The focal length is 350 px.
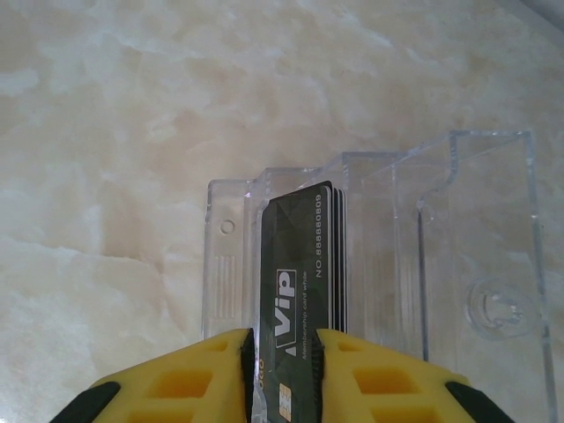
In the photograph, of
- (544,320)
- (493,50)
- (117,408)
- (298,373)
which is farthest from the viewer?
(493,50)

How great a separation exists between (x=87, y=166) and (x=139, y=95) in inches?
1.86

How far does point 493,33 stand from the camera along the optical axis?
213 millimetres

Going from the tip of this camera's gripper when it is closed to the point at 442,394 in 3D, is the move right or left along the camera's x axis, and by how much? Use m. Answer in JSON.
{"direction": "right", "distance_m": 0.027}

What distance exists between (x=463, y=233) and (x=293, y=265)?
0.390 ft

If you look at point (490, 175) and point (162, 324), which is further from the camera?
point (490, 175)

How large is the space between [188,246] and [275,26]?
0.135 m

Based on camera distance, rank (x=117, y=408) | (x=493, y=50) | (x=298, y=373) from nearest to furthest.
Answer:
(x=117, y=408), (x=298, y=373), (x=493, y=50)

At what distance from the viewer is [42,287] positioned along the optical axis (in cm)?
17.0

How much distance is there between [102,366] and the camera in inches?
6.59

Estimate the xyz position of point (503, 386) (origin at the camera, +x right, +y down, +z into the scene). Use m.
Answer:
(0.119, 0.092, 0.184)

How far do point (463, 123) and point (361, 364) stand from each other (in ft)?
0.594

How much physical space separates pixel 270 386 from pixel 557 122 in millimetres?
224

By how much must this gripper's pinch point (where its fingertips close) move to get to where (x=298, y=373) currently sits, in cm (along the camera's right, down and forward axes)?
(0.5, 1.9, 2.5)

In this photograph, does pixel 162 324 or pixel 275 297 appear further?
pixel 162 324

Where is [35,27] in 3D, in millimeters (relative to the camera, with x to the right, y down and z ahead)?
(-135, -102, 187)

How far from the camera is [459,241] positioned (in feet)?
0.631

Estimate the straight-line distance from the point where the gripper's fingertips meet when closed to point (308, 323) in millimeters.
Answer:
23

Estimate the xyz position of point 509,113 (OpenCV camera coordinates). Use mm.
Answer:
(137, -62, 207)

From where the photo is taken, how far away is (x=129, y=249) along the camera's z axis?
6.93 inches

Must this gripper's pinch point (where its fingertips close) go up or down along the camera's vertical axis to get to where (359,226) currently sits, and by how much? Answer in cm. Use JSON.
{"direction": "up", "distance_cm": 2.9}

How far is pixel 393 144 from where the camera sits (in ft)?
0.646

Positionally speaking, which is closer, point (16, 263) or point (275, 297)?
point (275, 297)

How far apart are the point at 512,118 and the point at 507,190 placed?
45 mm

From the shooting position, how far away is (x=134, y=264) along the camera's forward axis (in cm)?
17.5

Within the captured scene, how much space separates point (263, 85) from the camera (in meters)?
0.195

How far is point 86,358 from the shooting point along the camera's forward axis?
167 mm
